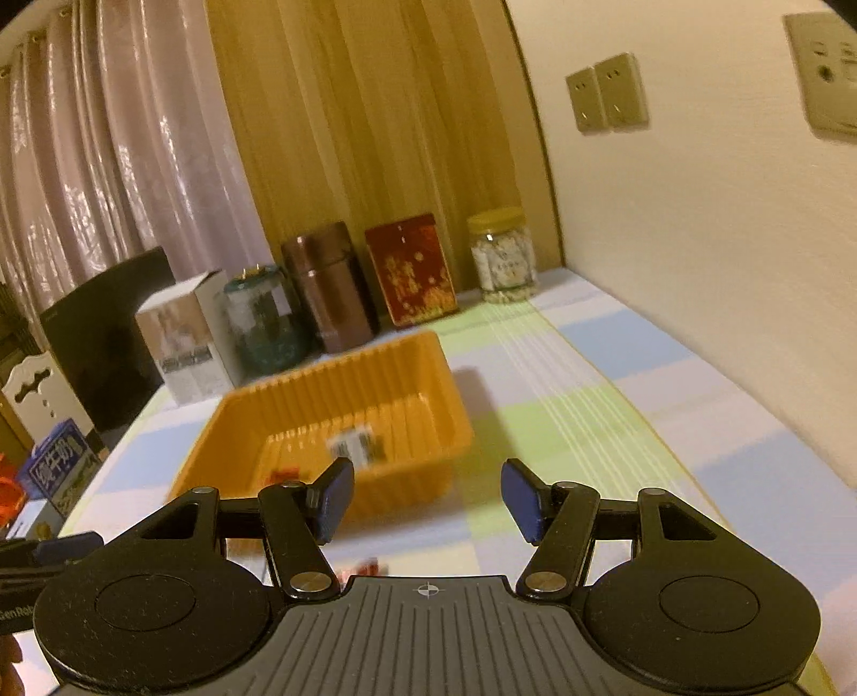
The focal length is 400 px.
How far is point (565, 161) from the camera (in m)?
0.56
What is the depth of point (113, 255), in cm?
126.8
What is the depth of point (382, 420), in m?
0.43
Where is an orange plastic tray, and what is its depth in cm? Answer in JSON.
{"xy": [278, 424], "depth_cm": 45.3}
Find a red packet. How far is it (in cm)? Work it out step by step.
Pixel: (406, 250)
Endpoints: (397, 221), (426, 320)
Size in pixels = √((426 - 397)² + (320 - 221)²) = 103 px
Real size ≈ 15.9 cm
Depth = focal length × real size / size in pixels = 400 × 15.9 / 103 = 61.7 cm
